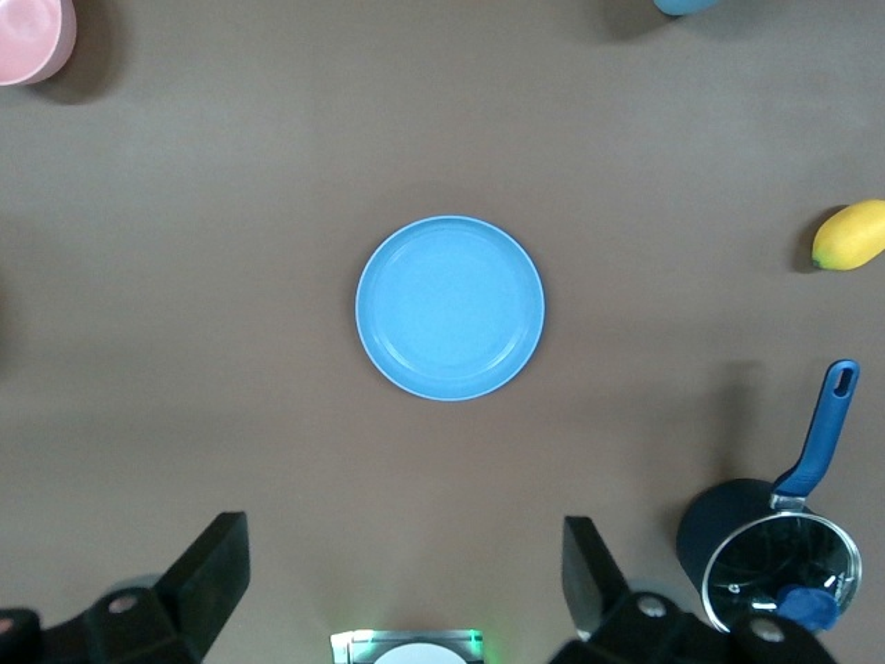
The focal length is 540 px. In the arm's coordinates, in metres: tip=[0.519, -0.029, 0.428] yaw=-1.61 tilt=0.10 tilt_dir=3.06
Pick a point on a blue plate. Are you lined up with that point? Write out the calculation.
Blue plate: pixel (450, 293)
Spot straight below the gripper: (433, 305)
Offset right in the picture ≈ 0.019 m
Offset up in the picture ≈ 0.013 m
Picture right, in the arm's axes = (cos(yaw), sin(yaw)) = (cos(-1.61), sin(-1.61)) = (-0.039, -0.999)
Picture up, in the arm's axes = (-sin(yaw), cos(yaw)) = (0.999, -0.039)
Move = offset right · picture right + offset up · picture up = 0.019 · (-0.039, -0.999) + 0.013 · (0.999, -0.039) = (0.012, -0.019) m
New position = tip + move = (0.519, -0.029) + (0.012, -0.019) = (0.531, -0.048) m
Length of the move = √(0.012² + (-0.019)²) = 0.022 m
Lined up (within 0.02 m)? 0.022 ≥ 0.02, so no
